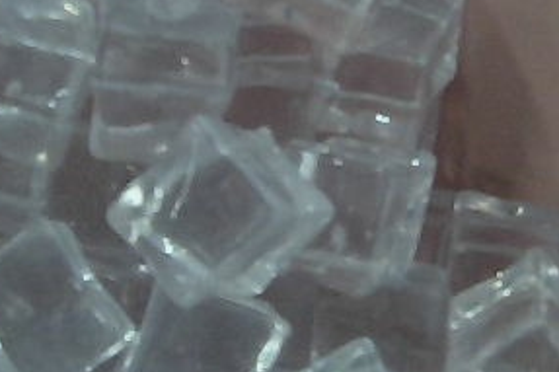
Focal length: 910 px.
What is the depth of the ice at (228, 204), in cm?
14.6
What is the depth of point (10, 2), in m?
0.139
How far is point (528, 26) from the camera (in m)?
0.146
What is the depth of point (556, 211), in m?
0.163
